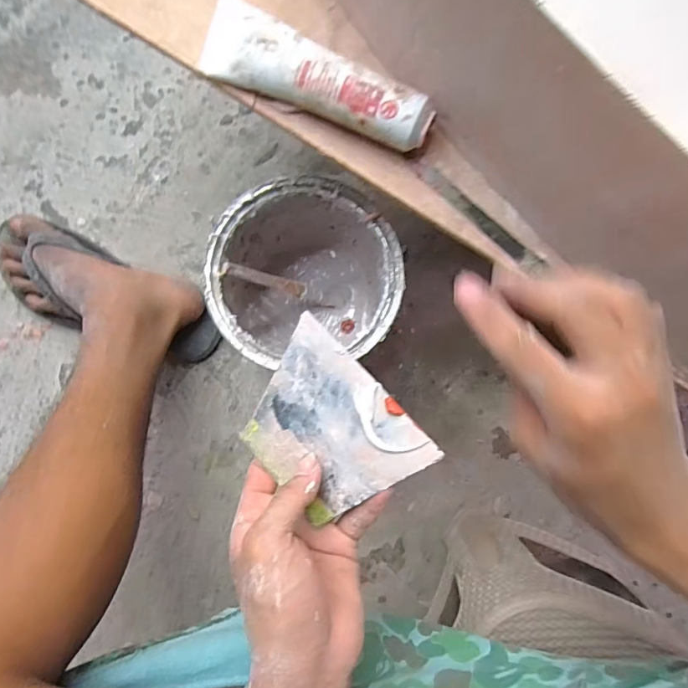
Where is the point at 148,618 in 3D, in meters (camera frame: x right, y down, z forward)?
(-0.242, 0.339, 0.576)

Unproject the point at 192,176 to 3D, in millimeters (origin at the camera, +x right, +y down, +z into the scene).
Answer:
(-194, -215, 597)

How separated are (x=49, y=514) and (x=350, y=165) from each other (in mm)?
339

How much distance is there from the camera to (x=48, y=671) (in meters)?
0.321

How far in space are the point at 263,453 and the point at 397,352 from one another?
0.309m

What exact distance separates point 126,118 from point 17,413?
0.402 meters

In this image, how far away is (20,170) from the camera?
1.955 ft

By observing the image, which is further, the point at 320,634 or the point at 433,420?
the point at 433,420

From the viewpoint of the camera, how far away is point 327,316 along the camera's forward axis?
55.1 cm

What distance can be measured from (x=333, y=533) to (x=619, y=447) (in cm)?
17.6

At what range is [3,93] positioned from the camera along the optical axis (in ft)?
1.975

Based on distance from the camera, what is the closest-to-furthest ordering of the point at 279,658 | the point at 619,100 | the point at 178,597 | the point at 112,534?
the point at 619,100 < the point at 279,658 < the point at 112,534 < the point at 178,597

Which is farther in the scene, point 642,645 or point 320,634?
point 642,645

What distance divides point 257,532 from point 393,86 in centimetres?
28.2

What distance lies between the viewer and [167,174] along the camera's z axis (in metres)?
0.599

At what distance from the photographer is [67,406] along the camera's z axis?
412 mm

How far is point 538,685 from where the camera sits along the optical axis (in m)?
0.313

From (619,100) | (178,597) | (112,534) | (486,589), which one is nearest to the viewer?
(619,100)

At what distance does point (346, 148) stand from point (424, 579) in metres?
0.501

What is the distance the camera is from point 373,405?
0.912 feet

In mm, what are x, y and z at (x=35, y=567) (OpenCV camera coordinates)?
(-216, 156, 324)

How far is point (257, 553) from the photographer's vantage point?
244 millimetres
